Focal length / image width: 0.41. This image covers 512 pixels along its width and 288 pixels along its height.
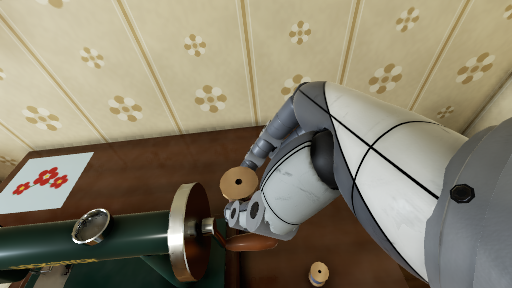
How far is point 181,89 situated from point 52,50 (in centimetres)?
30.2

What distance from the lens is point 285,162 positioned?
0.301 feet

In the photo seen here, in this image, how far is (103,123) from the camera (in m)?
0.693

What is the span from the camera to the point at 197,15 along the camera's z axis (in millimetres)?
491

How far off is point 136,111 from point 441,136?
0.745m

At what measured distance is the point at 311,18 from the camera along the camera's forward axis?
51.1 cm

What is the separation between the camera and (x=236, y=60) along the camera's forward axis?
572mm

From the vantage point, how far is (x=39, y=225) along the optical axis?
29.6cm

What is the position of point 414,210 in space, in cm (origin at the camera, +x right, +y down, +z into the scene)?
(3.8, 1.6, 5.2)

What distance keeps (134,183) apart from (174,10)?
1.503 feet

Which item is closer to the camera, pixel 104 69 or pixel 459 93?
pixel 104 69

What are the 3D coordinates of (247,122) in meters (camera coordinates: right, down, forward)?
(-0.028, -0.072, 0.729)

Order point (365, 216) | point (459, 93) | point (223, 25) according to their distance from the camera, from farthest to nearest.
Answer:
point (459, 93) → point (223, 25) → point (365, 216)

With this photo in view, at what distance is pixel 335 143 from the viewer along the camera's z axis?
79 mm

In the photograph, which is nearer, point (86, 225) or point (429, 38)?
point (86, 225)

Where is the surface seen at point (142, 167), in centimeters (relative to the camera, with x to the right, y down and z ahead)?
(-34.1, 7.1, 65.5)

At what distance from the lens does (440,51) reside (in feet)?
1.938

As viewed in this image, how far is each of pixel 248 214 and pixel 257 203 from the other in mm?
11

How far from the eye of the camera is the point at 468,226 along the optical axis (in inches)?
1.61

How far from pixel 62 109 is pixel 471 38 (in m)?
1.153

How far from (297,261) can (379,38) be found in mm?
568

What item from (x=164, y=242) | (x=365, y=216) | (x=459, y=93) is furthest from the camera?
(x=459, y=93)

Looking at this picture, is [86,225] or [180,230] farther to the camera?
[86,225]
